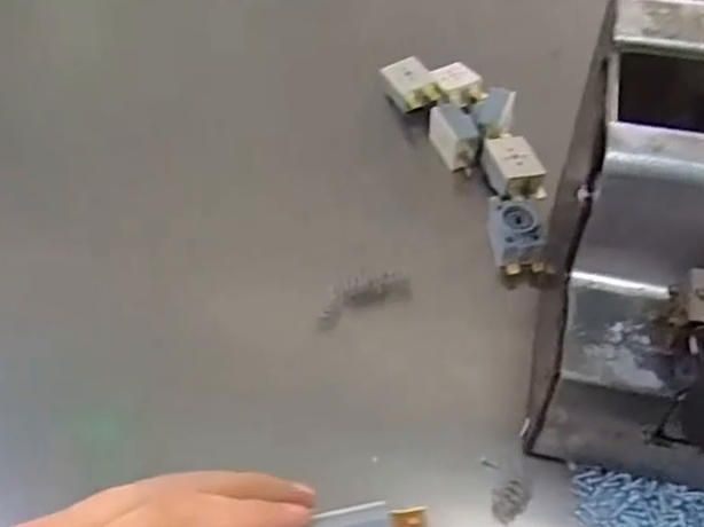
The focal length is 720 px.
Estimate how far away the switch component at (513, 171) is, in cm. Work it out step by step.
Edge pixels: (482, 168), (545, 168)
Physical span ≈ 4.0 cm
Span in the image = 545 − 482 = 63 px
Depth = focal length × physical span / span in the image = 720 × 4.0 / 63 = 45.7 cm
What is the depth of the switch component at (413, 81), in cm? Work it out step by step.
Edge pixels: (400, 60), (420, 108)
Physical span ≈ 3.7 cm
Span in the image = √((420 − 400)² + (108 − 60)²) = 52 px
Depth = focal length × physical span / span in the image = 720 × 3.7 / 52 = 51.2 cm
